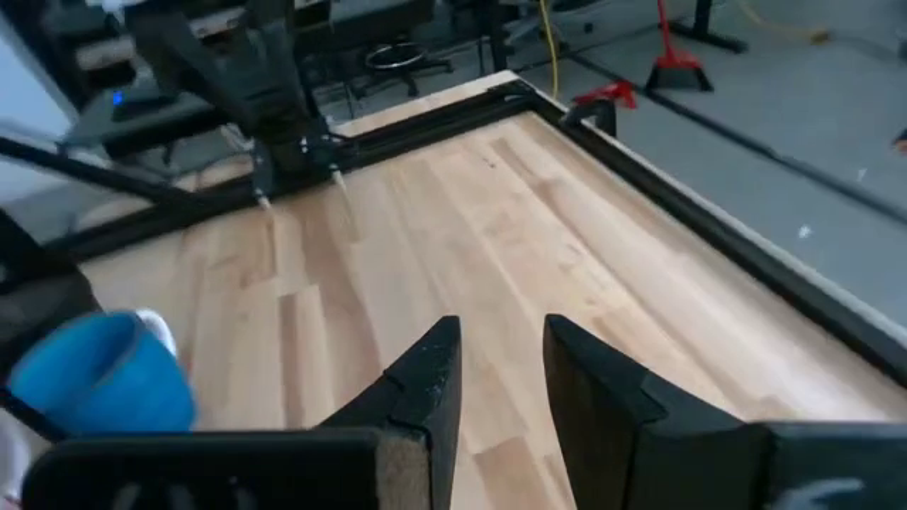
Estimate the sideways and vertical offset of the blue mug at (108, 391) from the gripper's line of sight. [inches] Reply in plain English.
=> The move is 9.8 in to the left and 5.4 in down.
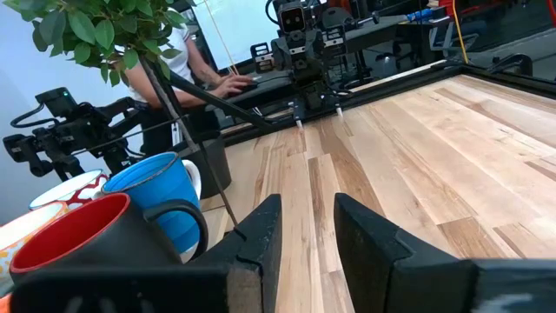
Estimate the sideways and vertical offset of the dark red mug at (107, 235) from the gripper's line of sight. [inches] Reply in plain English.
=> The move is 5.3 in to the left and 2.6 in down.
